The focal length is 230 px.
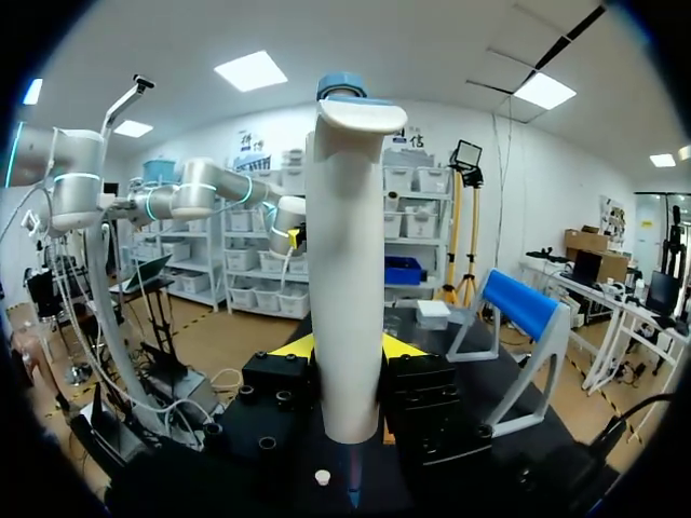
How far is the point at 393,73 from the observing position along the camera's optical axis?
175.5 centimetres

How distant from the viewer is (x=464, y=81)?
1632mm

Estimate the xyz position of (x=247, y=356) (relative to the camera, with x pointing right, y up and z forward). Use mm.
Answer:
(-858, -869, 1628)

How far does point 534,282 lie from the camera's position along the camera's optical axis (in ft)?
7.292

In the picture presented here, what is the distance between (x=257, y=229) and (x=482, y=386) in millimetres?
2299

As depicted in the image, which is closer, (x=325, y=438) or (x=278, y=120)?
(x=325, y=438)

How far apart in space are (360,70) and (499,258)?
2.674 metres

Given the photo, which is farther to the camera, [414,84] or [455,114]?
[455,114]

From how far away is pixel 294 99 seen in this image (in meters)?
2.350

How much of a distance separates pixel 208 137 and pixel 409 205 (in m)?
3.082

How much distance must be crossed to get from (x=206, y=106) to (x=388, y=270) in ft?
10.118

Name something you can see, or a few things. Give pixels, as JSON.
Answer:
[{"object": "pipette", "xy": [343, 270]}]

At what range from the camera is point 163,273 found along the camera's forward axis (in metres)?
2.596

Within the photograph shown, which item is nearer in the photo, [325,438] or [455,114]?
[325,438]

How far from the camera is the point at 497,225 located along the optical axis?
232.8 cm

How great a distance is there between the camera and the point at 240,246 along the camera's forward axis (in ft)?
8.973

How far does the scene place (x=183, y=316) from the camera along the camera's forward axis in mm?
2106

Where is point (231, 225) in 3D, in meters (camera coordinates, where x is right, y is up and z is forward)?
(-1.331, 0.313, 2.301)
